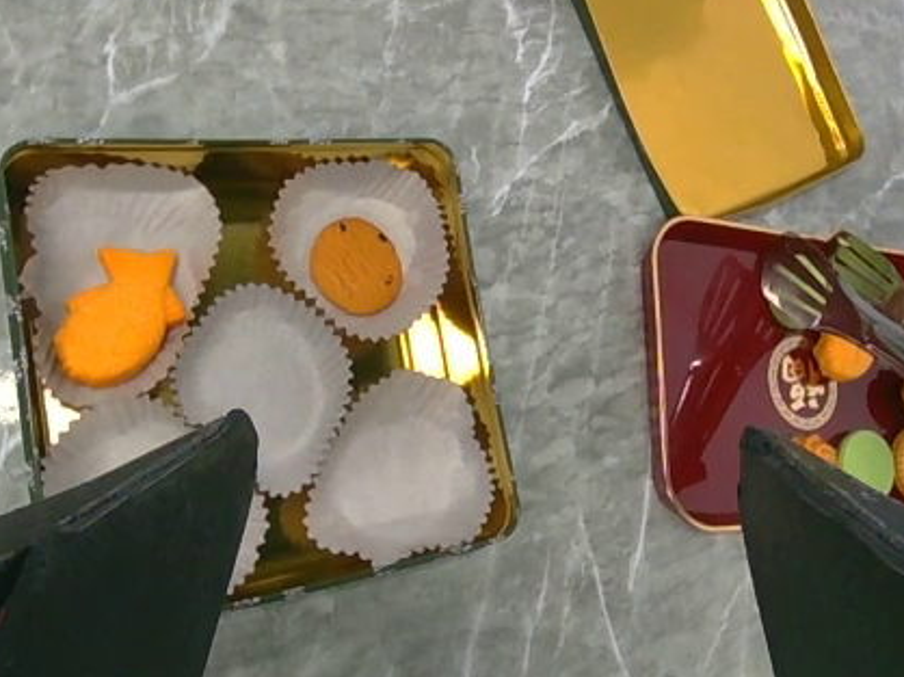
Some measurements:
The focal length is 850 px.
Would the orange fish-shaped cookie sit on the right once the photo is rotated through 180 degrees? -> yes
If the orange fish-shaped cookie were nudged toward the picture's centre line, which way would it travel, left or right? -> right
